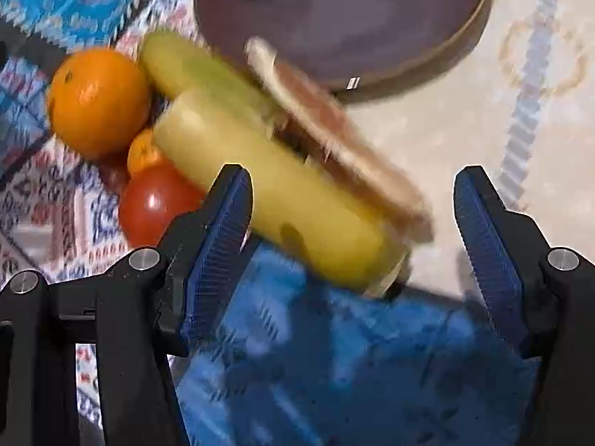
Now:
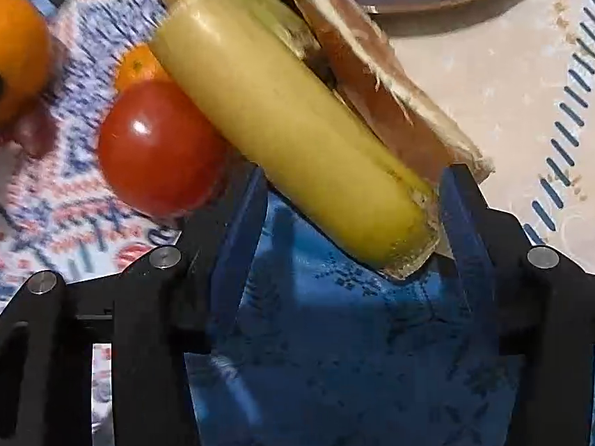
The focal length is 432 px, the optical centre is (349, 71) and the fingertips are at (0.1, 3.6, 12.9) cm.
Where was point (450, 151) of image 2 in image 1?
[391, 201]
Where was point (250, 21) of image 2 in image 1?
[227, 113]
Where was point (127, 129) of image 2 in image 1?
[143, 204]
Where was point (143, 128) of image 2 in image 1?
[155, 203]
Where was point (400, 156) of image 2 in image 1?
[361, 202]
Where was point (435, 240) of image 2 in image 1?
[398, 266]
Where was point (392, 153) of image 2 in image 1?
[354, 199]
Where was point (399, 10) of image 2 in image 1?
[355, 80]
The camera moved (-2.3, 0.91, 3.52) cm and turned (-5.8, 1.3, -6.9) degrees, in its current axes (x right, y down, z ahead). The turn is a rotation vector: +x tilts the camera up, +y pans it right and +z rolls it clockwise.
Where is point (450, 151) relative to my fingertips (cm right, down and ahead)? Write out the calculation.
Match in image 1: (391, 201)
Lens distortion: small
Without the rotation = (391, 201) rotated by (5.8, -1.3, 6.9) degrees = (367, 158)
Shift in x = 367 − 450 = -83 px
Pixels from centre = 367 − 349 = 18 px
Depth = (focal length × move right − pixels from centre × move ahead) ÷ shift = (432 × (-2.3) − 18 × 3.52) ÷ (-83) = (-993.6 − 63.36) ÷ (-83) = -1056.96 ÷ (-83) = 12.7 cm
Right of the camera = (x − centre x) × depth ÷ focal length = (450 − 349) × 12.7 ÷ 432 = 3.0 cm
Down from the camera = (y − centre y) × depth ÷ focal length = (151 − 71) × 12.7 ÷ 432 = 2.4 cm
From the fingertips = (right, down, depth) − fingertips = (3.0, 2.4, 12.7) − (0.1, 3.6, 12.9) = (2.9, -1.2, -0.2) cm
Between the fingers? maybe
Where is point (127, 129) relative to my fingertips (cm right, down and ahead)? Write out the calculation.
Match in image 1: (143, 204)
Lens distortion: too large to triangulate
Depth by eye ≈ 12.6 cm
Right of the camera ≈ -7.2 cm
Down from the camera ≈ 1.9 cm
From the fingertips = (right, down, depth) − fingertips = (-7.2, 1.9, 12.6) − (0.1, 3.6, 12.9) = (-7.3, -1.7, -0.3) cm
Between the fingers? no
